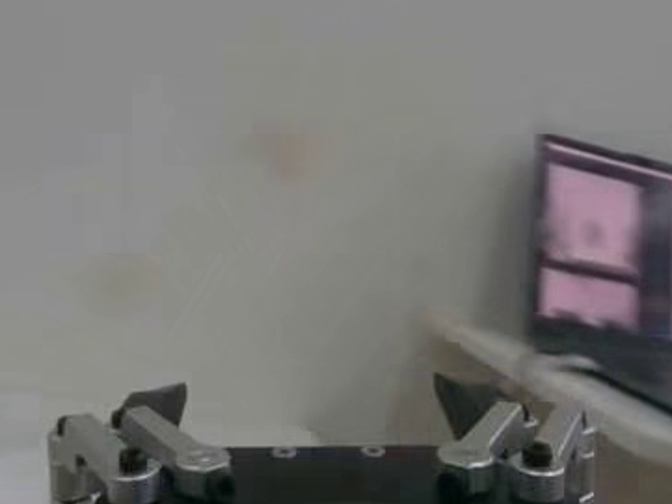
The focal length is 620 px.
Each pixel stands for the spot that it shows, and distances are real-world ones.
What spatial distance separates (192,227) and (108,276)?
0.357 feet

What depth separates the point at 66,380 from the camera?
670mm

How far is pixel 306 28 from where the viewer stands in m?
0.713

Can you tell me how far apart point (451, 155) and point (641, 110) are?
11.60 inches

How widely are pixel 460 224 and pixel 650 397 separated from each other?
0.320 meters

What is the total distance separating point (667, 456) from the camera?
460 mm

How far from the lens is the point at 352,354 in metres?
0.784

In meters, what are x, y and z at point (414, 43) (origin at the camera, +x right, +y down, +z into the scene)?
(0.094, -0.255, 0.759)

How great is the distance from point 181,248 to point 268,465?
56.4 centimetres

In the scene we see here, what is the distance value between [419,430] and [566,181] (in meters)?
0.374

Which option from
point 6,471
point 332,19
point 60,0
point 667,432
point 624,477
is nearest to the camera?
point 6,471

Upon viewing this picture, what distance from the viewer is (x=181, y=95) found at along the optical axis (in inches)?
26.63

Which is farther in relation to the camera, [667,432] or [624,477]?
[624,477]

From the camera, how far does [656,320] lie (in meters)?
0.804

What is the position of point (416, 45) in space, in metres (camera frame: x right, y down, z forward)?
(0.097, -0.253, 0.760)

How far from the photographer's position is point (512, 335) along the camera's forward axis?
2.807 feet

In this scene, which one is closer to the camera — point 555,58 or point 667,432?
point 667,432

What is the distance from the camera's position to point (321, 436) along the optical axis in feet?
2.568

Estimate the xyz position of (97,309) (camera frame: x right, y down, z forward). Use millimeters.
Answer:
(-270, 65, 674)

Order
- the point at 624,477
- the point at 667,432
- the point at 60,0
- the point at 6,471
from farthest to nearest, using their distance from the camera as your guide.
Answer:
1. the point at 624,477
2. the point at 60,0
3. the point at 667,432
4. the point at 6,471

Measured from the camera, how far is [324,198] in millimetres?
746

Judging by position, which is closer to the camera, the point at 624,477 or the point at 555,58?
the point at 555,58

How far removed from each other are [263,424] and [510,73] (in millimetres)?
540
